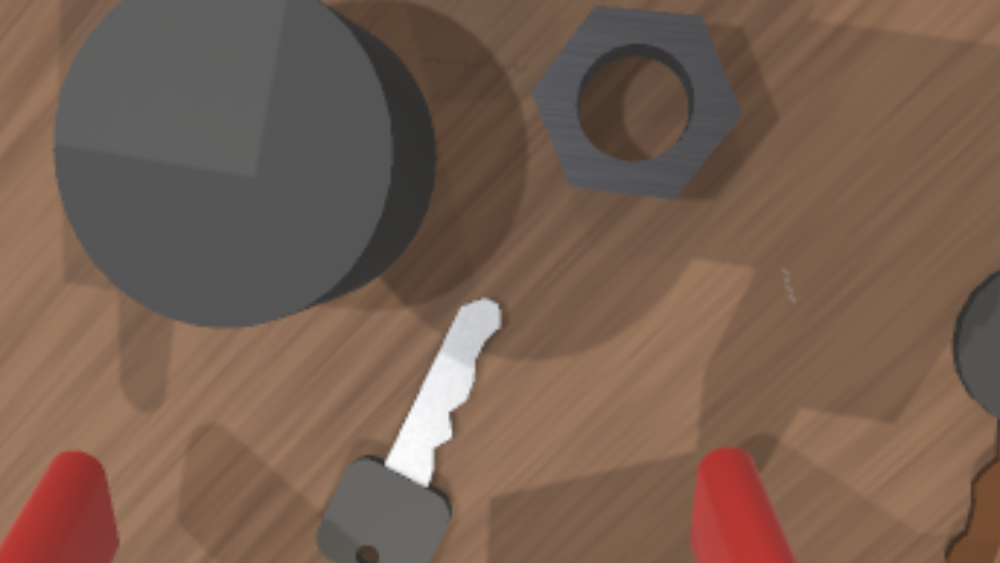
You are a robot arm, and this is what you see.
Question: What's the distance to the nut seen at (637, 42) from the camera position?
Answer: 14.2 cm

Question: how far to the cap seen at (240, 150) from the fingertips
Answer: 5.7 cm

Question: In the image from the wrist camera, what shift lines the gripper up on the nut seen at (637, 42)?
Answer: 3.3 cm right, then 6.4 cm up

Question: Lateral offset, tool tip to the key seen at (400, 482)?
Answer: 0.1 cm left

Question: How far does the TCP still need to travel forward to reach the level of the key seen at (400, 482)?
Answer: 1.1 cm

